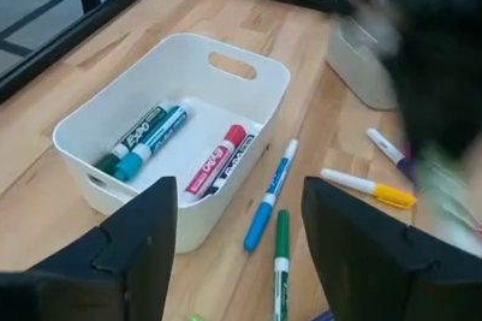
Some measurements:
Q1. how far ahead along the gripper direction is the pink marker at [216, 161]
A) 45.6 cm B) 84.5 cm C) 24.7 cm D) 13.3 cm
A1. C)

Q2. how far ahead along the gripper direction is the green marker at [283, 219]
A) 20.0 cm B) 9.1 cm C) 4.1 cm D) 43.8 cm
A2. A)

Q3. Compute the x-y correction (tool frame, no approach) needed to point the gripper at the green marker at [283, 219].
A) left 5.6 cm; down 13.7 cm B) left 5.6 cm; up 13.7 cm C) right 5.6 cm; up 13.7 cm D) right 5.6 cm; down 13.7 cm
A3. D)

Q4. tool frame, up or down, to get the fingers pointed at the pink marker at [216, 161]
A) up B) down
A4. B)

